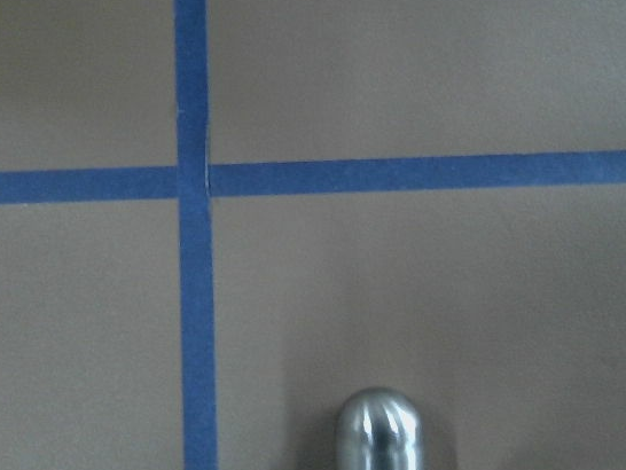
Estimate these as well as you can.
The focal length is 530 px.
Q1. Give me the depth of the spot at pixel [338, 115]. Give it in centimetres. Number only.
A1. 16.3

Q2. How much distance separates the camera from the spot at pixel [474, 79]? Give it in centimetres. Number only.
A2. 16.1

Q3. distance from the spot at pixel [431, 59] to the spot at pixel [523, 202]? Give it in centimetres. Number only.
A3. 5.1

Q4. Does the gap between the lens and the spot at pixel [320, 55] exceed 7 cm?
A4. Yes.

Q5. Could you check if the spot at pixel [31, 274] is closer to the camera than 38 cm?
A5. Yes.

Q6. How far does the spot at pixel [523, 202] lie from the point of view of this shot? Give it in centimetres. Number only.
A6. 15.8

